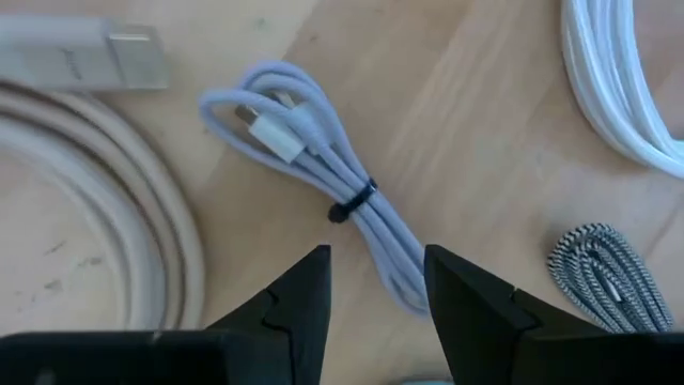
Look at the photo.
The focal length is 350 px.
The TCP must translate sideways to align with the white connector at pixel (79, 54), by 8.1cm to the left.
Along the camera's viewing axis, the white connector at pixel (79, 54) is 9.2cm out.
